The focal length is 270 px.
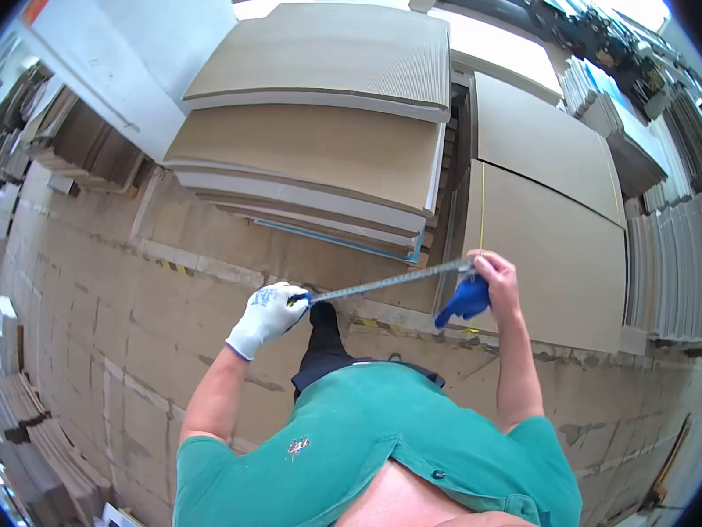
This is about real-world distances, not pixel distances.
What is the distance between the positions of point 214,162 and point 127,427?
1.761m

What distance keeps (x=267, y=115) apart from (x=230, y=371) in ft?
2.257

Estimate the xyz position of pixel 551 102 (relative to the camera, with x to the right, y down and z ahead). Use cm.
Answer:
(121.6, -97.7, 107.5)

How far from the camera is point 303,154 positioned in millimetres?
692

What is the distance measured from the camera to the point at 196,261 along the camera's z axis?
139.0 cm

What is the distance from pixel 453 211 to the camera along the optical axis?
127.3cm

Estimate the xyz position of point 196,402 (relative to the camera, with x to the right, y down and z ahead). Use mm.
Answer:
(-235, 211, 325)

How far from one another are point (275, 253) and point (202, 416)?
113.9cm

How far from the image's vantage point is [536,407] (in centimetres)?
32.4

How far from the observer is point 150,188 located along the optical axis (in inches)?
57.67

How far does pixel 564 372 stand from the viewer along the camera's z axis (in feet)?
3.955

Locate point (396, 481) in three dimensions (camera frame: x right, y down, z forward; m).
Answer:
(0.039, 0.177, 0.166)

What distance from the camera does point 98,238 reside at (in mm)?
1358

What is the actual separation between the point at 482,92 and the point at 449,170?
48.8 centimetres

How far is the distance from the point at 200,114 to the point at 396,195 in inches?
28.94

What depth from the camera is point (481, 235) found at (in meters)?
0.917

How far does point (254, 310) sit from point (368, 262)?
3.305ft

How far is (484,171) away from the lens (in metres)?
0.940
